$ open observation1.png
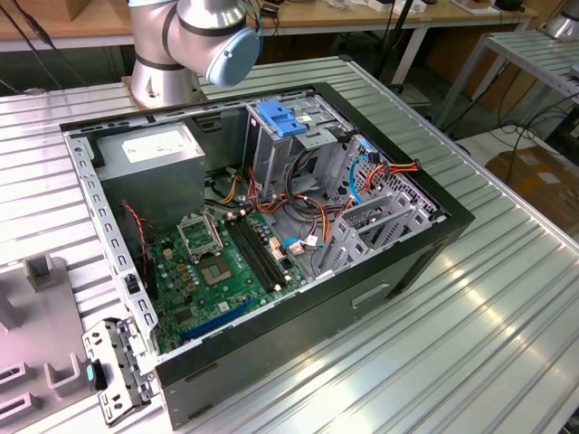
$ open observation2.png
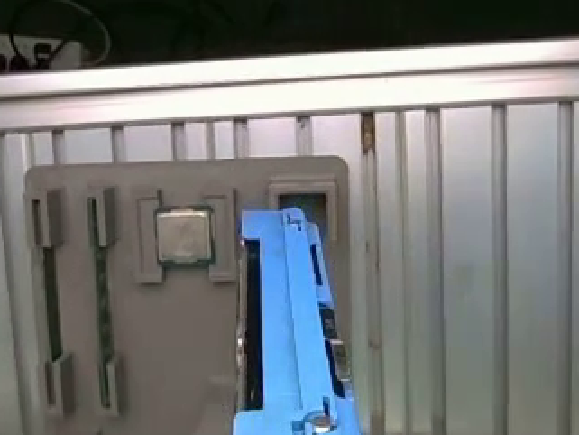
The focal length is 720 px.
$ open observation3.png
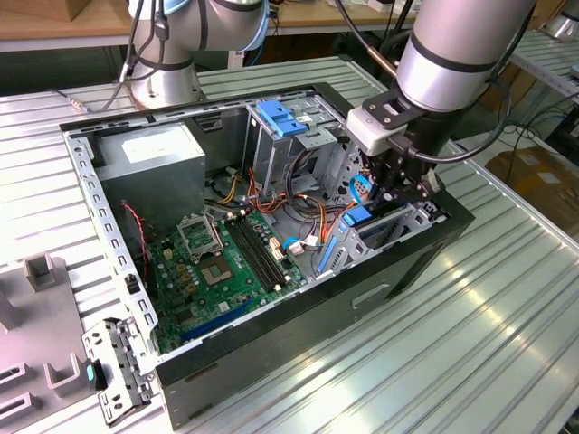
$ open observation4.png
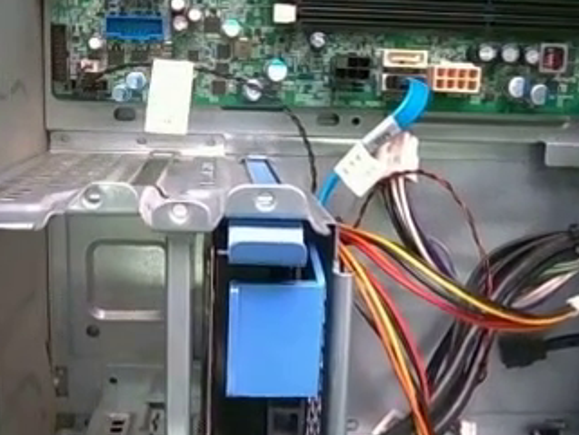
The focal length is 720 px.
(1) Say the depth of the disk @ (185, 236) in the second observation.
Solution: around 44.3 centimeters
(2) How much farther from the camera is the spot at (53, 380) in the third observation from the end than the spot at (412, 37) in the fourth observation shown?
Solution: 16.9 centimeters
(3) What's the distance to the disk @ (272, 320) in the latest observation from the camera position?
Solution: around 15.6 centimeters
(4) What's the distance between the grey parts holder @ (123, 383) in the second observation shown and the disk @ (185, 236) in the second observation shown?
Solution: around 11.0 centimeters
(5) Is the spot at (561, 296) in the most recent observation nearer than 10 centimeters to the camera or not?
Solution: no
